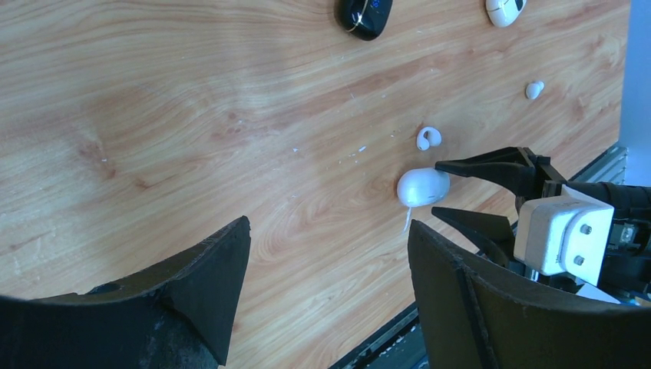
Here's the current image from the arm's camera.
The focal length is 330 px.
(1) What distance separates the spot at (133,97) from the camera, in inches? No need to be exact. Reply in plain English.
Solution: The distance from the camera to the spot at (133,97) is 8 inches.
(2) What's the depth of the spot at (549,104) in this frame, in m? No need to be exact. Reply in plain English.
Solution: Looking through the camera, the spot at (549,104) is about 0.48 metres away.
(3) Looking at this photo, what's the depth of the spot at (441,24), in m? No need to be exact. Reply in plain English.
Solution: The spot at (441,24) is at a depth of 0.34 metres.
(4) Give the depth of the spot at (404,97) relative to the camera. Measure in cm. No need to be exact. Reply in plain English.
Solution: The distance from the camera to the spot at (404,97) is 33 centimetres.
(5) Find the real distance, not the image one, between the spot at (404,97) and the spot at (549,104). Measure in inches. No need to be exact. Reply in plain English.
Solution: From the spot at (404,97) to the spot at (549,104) it is 11 inches.
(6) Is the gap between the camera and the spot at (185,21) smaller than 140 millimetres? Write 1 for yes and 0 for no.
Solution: 0
